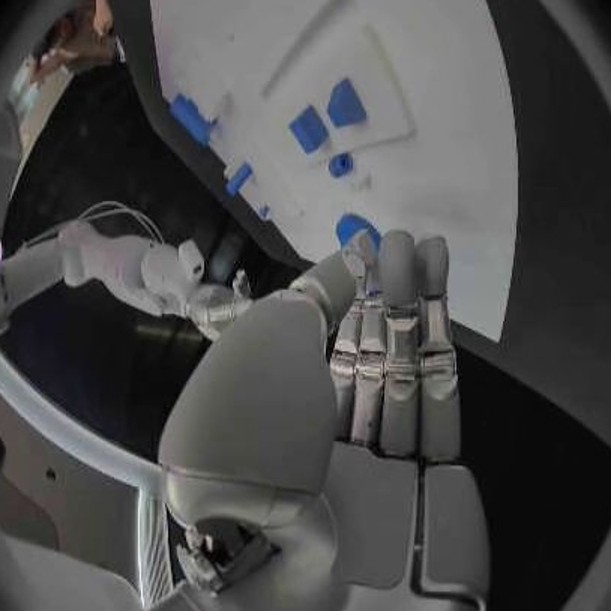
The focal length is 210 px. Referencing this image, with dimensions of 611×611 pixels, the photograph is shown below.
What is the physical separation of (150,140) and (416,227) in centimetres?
91.3

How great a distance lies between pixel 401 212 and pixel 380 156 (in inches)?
1.62

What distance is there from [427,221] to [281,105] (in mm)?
135

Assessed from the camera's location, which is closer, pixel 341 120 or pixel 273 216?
pixel 341 120

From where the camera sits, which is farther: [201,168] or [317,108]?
[201,168]

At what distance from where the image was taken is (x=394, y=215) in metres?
0.152

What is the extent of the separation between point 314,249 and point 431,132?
0.277 meters

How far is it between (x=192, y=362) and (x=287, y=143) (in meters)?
1.577

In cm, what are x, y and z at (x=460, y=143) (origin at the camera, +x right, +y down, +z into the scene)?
(7.8, -6.8, 7.4)

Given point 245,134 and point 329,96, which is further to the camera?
point 245,134

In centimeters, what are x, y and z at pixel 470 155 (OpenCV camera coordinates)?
(8.4, -6.4, 7.4)

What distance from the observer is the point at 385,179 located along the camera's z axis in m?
0.132

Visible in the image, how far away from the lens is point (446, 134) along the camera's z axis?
7.6 cm

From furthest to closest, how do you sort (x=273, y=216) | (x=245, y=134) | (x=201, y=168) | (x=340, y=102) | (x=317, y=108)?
(x=201, y=168) → (x=273, y=216) → (x=245, y=134) → (x=317, y=108) → (x=340, y=102)

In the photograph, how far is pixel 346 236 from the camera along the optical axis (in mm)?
204

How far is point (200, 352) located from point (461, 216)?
5.334ft

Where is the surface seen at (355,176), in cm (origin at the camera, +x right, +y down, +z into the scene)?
(4.0, -8.4, 15.0)

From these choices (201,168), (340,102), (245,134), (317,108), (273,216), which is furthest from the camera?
(201,168)

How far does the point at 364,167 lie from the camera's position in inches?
5.40

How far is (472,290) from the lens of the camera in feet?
0.439

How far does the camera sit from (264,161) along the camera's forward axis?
0.702ft

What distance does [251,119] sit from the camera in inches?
6.79

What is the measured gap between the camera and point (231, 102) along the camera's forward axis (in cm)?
16.7
